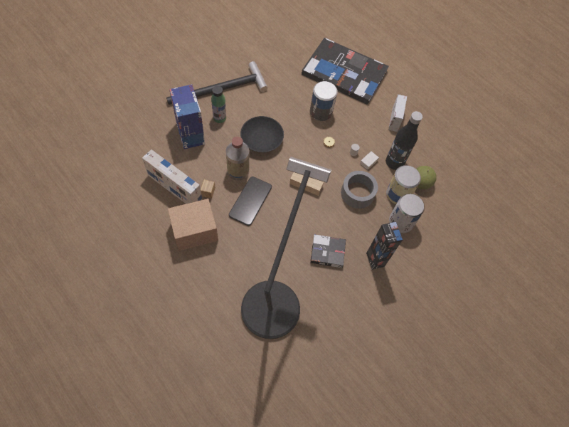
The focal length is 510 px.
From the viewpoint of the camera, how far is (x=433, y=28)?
6.087 ft

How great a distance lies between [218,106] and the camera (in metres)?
1.539

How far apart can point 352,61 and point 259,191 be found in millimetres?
584

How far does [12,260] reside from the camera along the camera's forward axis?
137.4 cm

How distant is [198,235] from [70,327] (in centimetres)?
39.7

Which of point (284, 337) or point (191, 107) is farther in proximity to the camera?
point (191, 107)

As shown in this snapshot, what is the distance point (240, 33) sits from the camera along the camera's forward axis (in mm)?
1787

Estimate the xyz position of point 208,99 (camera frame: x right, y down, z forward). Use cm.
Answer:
(-24.6, -36.4, 165.0)

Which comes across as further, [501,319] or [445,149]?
[445,149]

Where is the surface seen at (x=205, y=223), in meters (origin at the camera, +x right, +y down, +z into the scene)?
(-0.211, 0.027, 1.364)

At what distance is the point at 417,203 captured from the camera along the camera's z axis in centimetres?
140.3

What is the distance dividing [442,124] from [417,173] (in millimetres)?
313

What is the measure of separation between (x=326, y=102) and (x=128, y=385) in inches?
37.71

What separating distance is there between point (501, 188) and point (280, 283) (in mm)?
752

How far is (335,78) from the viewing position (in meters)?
1.691

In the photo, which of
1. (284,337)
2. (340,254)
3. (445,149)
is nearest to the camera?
(284,337)

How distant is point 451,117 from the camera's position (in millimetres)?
1680

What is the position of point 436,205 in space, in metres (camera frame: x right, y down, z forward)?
(0.452, -0.024, 1.531)

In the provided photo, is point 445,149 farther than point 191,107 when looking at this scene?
Yes

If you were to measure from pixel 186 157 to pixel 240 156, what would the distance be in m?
0.215

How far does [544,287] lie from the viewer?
1435 millimetres

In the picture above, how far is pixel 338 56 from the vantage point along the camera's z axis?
1.735 metres

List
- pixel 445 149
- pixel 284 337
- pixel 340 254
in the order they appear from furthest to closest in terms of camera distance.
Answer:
pixel 445 149 → pixel 340 254 → pixel 284 337
